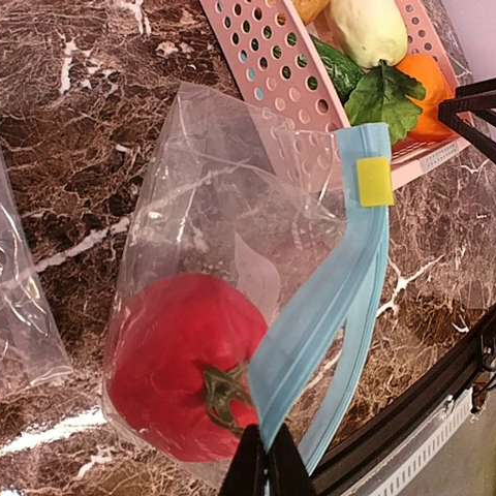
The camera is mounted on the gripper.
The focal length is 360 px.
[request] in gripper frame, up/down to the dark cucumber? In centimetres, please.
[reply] 11.2 cm up
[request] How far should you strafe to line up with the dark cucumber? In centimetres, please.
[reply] 6.3 cm to the right
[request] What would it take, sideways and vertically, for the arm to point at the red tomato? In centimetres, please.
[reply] 2.8 cm to the left, 0.8 cm up
